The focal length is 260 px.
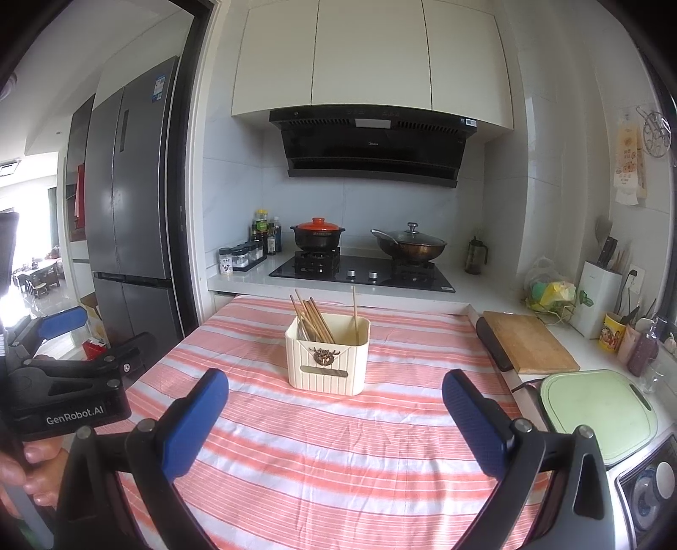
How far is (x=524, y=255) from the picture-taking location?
0.82 metres

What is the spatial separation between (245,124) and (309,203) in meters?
0.57

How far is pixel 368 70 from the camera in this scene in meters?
0.78

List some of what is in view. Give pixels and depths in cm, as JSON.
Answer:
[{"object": "holder", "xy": [326, 358], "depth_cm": 48.0}]

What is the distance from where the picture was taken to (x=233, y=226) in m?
1.16

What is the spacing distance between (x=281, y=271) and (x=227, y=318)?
0.37 meters

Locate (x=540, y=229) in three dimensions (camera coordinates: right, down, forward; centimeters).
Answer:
(82.5, -25.0, 77.6)

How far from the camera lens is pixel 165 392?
453mm

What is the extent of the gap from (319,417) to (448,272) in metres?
1.03

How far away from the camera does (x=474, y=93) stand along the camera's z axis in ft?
2.39

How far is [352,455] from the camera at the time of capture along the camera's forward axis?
1.210 feet

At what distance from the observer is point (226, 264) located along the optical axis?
3.361 ft

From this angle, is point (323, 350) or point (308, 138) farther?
point (308, 138)

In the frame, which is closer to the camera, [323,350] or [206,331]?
[323,350]

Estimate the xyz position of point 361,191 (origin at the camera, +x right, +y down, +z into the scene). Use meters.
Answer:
(0.151, -0.545, 1.327)

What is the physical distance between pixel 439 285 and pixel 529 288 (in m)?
0.38

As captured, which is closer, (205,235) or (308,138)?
(205,235)

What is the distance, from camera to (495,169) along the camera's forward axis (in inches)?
39.49
